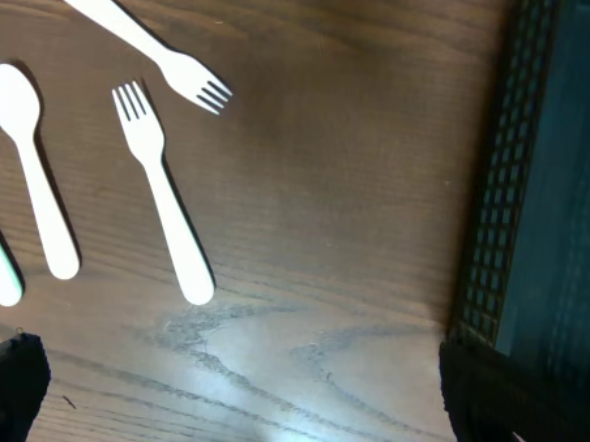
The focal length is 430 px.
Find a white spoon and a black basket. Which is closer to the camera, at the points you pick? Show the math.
White spoon: pixel (16, 102), depth ≈ 31.0 cm
Black basket: pixel (555, 277), depth ≈ 27.7 cm
Comparison: 27.7 < 31.0
Closer: black basket
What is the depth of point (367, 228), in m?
0.292
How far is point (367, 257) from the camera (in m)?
0.292
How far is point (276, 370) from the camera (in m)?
0.297
